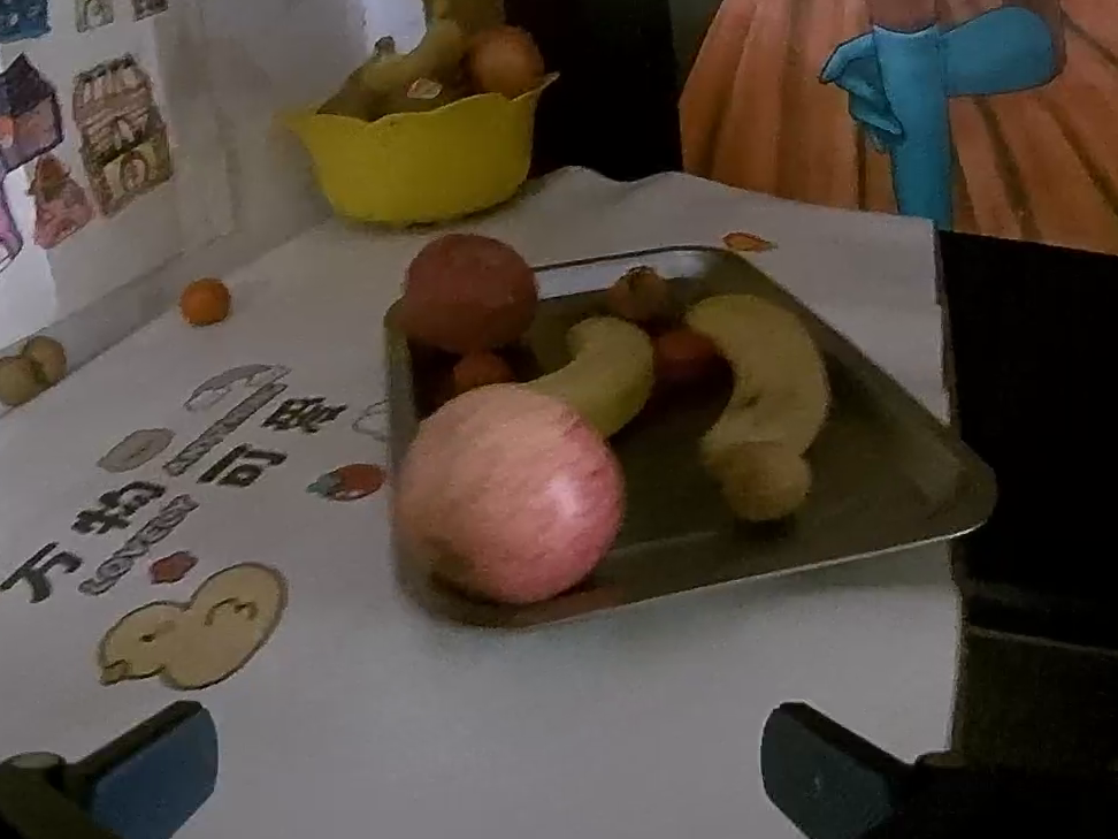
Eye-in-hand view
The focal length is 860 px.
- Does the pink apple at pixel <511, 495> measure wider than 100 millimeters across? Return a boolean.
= False
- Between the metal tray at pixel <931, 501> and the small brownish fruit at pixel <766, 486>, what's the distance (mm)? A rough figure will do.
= 64
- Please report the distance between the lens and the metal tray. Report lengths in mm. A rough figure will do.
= 274
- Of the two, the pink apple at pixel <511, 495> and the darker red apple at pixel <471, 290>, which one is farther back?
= darker red apple
